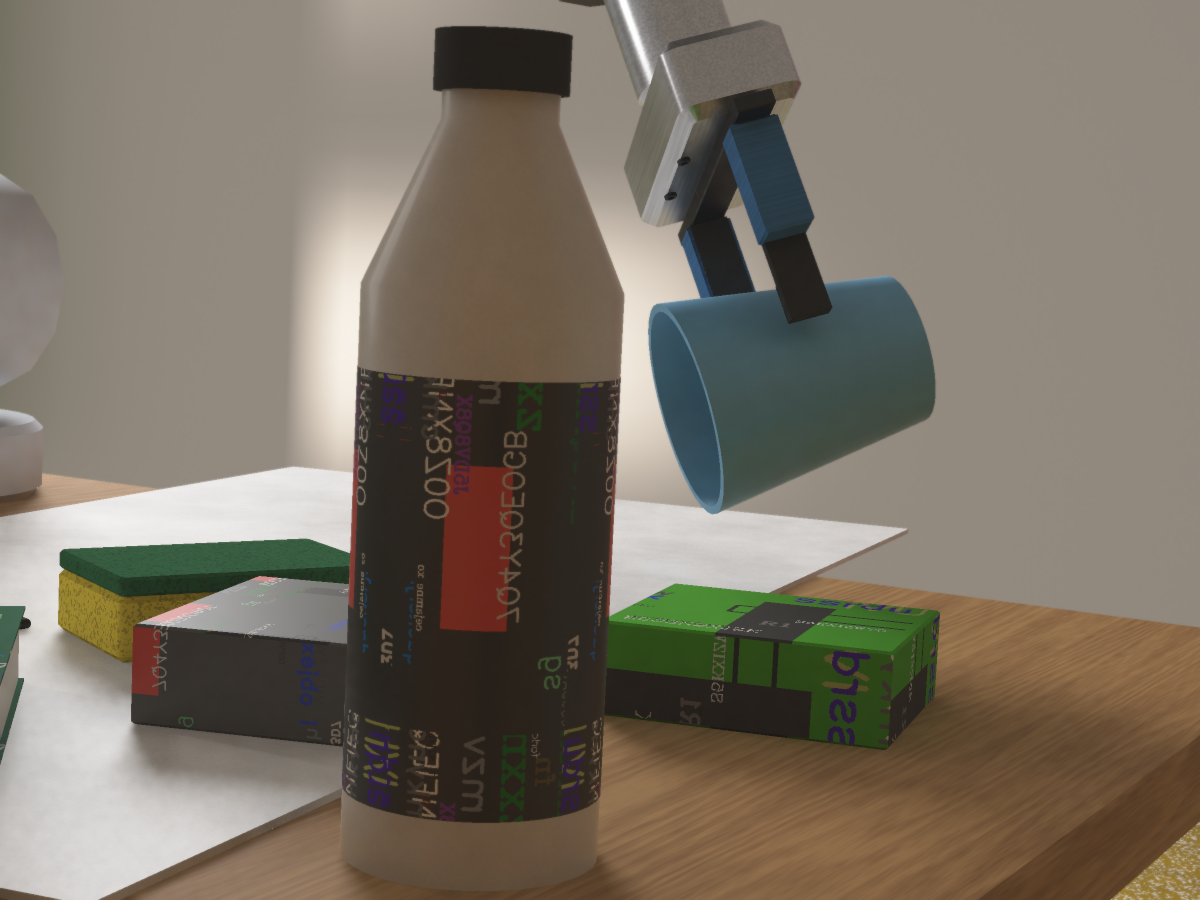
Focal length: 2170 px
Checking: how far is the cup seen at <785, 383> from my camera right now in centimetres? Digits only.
76.8
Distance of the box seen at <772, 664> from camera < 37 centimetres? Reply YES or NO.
NO
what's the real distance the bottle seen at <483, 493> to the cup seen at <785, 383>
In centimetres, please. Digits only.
32.7
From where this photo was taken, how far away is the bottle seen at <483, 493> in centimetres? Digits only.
45.5
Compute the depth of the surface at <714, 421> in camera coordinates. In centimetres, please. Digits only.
75.9
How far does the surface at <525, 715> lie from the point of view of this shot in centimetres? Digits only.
46.2
